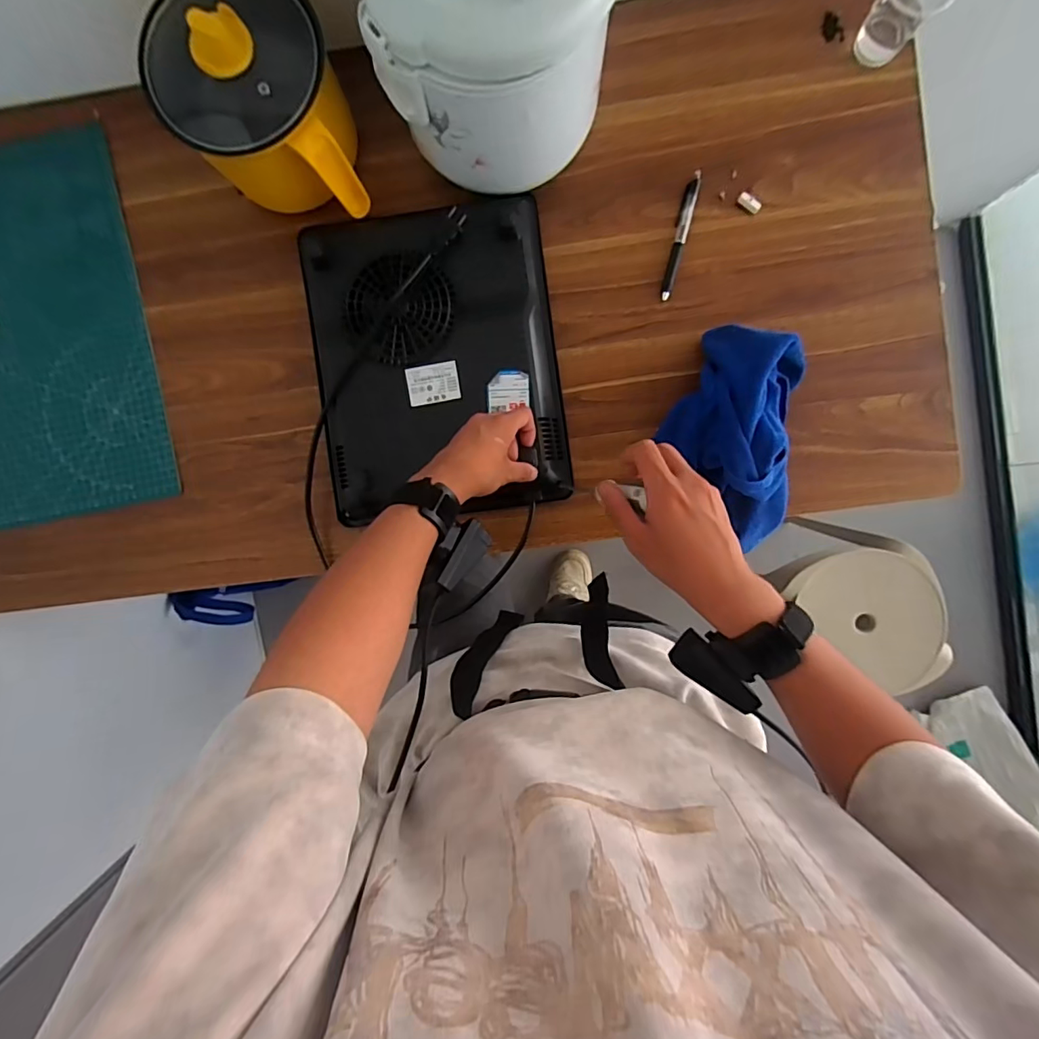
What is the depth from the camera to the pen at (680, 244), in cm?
58.5
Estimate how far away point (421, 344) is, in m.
0.547
